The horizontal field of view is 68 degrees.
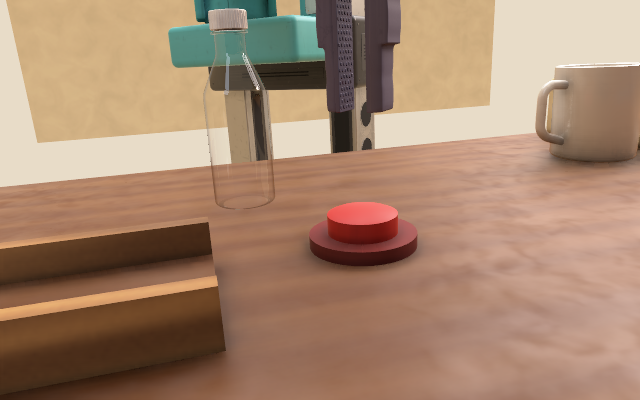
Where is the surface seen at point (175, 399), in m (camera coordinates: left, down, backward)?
(0.061, 0.084, -0.200)

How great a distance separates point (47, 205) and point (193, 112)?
287.32 inches

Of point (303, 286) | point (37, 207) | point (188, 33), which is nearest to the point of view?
point (303, 286)

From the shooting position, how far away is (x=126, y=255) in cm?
30.5

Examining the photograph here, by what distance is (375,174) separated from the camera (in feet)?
1.844

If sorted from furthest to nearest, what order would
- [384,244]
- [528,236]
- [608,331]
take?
[528,236] → [384,244] → [608,331]

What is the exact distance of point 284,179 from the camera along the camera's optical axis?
0.560 metres

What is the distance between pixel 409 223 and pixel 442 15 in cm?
862.2

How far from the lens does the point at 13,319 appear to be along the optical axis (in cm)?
20.2

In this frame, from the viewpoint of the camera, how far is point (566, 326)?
23.8 centimetres

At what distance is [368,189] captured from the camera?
1.641ft

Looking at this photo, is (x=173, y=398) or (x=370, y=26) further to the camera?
(x=370, y=26)

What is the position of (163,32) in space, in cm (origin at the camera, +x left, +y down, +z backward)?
(232.7, -249.0, -705.2)

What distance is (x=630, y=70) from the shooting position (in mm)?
525

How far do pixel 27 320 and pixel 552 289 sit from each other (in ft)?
0.884

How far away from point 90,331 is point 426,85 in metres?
8.659

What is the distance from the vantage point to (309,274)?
1.016ft

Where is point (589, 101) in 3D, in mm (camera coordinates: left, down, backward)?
(-310, -113, -545)

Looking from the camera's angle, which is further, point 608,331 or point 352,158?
point 352,158

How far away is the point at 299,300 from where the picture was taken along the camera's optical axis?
277 millimetres

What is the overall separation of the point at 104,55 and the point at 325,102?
3439mm

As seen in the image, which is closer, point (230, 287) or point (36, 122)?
point (230, 287)

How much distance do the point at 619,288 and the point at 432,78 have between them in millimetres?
8589
